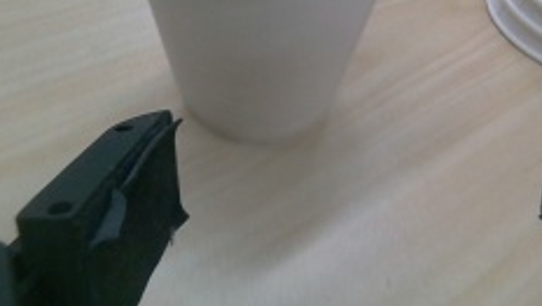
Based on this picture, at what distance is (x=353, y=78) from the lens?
21.2cm

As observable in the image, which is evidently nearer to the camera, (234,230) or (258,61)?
(258,61)

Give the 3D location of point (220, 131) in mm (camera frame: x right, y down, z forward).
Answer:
(-18, -8, 191)

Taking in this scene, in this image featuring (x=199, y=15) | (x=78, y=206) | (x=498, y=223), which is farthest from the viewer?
(x=498, y=223)

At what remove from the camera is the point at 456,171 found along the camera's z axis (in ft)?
0.620

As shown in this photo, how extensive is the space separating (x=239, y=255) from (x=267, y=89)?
0.177 ft

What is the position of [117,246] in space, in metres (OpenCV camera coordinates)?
(-0.021, 0.013, 0.075)

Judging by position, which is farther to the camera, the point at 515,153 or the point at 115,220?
the point at 515,153

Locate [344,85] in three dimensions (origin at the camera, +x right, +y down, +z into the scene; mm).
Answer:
(31, -28, 209)

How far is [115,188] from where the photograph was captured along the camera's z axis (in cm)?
7.7

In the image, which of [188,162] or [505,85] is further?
[505,85]

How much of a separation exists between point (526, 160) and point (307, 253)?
0.318 ft

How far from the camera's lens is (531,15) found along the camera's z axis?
21.4cm

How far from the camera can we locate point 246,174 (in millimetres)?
184

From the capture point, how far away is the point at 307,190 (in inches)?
7.14

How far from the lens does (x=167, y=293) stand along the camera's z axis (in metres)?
0.160

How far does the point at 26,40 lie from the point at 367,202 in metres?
0.152

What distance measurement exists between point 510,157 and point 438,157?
0.030 m

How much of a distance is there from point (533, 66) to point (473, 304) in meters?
0.122

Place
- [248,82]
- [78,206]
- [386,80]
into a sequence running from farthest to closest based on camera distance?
1. [386,80]
2. [248,82]
3. [78,206]

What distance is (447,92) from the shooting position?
0.691ft

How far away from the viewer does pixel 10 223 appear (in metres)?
0.169

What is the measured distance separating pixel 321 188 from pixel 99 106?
3.51 inches
